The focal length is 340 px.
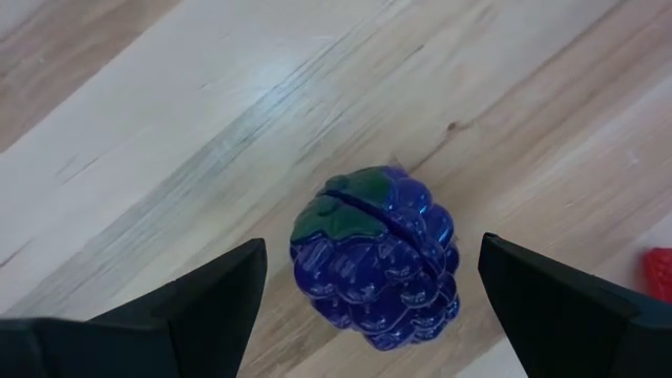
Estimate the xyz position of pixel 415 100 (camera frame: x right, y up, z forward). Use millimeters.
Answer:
(27, 33, 123)

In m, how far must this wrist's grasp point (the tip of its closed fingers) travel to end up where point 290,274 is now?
0.04

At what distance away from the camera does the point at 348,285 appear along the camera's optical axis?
8.5 centimetres

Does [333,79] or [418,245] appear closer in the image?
[418,245]

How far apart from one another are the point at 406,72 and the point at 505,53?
0.119 ft

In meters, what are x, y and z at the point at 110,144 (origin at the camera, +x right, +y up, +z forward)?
(-0.084, 0.018, 0.123)

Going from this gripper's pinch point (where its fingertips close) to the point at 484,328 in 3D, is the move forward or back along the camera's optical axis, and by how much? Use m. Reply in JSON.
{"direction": "forward", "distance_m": 0.023}

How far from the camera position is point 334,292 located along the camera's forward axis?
0.09 metres

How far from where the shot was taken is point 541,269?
0.08 m

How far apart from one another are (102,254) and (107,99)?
0.190ft

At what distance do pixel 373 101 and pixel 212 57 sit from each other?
59 millimetres

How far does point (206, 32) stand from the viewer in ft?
0.39

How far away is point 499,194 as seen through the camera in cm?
12.7

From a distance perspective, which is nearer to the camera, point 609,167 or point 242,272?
point 242,272

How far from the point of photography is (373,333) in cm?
9.3

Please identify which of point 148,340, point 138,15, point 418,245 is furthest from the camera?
point 138,15

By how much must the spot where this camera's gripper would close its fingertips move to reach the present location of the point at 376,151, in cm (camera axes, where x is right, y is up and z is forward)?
(0.3, 3.4, 1.5)

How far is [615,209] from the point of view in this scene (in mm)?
128

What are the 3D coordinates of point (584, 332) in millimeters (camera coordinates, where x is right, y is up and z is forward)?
(48, -27, 65)

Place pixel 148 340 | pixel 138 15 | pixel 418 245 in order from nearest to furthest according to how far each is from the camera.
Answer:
pixel 148 340 < pixel 418 245 < pixel 138 15

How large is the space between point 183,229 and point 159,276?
21 millimetres

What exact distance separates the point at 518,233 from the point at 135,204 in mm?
144

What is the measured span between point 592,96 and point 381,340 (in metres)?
0.12

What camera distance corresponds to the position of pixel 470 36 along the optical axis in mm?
121

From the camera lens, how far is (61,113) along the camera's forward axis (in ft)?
0.40

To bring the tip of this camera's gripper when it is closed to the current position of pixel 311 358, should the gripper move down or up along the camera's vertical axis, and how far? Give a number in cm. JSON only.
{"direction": "down", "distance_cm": 4.6}

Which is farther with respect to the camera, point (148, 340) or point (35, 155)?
point (35, 155)
